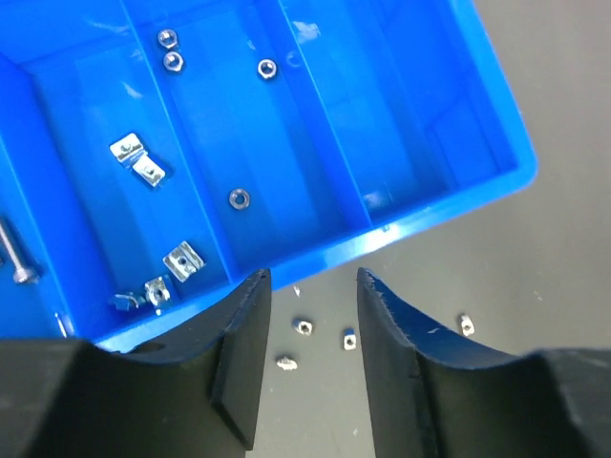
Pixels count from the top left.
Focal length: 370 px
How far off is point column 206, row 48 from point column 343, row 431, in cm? 28.6 centimetres
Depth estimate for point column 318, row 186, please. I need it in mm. 263 millimetres
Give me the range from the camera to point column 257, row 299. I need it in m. 0.110 metres
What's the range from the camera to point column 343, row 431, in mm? 259 millimetres
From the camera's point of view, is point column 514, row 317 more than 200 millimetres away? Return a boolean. True
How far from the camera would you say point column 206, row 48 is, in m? 0.261 metres
